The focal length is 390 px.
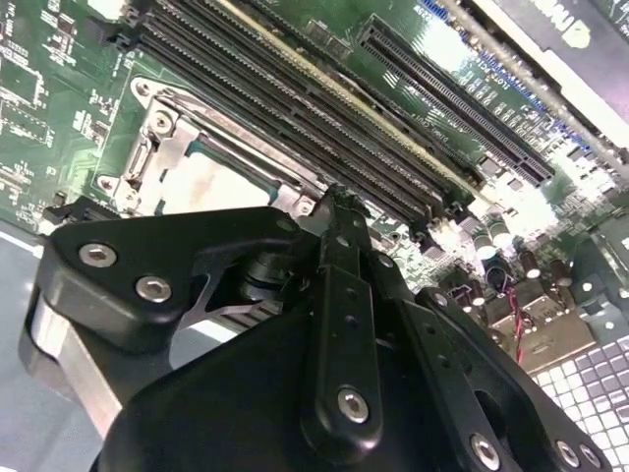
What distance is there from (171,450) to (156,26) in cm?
13.5

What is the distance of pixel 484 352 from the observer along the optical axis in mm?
99

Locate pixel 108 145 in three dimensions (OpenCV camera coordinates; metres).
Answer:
(-0.090, -0.040, 0.172)

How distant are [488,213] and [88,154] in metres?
0.182

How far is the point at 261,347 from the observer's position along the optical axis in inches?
2.90

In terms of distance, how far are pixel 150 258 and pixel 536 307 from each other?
17.6cm

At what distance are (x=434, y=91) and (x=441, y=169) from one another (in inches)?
1.45

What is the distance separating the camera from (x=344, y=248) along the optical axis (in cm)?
11.8

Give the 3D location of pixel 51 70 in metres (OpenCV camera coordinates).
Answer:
(-0.103, -0.065, 0.153)

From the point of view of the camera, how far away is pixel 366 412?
63 millimetres

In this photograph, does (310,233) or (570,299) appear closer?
(310,233)

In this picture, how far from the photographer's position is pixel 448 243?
16.2 cm

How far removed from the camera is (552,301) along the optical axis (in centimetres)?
17.9

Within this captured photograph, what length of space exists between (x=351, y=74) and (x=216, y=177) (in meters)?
0.070

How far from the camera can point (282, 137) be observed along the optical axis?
6.17 inches

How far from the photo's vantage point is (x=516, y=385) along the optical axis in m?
0.090

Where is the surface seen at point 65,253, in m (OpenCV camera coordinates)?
(-0.043, 0.003, 0.068)

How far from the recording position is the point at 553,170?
147mm

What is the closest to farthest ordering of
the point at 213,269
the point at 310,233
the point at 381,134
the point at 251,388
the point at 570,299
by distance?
1. the point at 251,388
2. the point at 213,269
3. the point at 310,233
4. the point at 381,134
5. the point at 570,299

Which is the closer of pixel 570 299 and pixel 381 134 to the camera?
pixel 381 134

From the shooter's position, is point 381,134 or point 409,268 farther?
point 409,268

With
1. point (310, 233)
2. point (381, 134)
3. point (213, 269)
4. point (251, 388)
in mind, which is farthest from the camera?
point (381, 134)

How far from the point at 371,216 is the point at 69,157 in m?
0.142
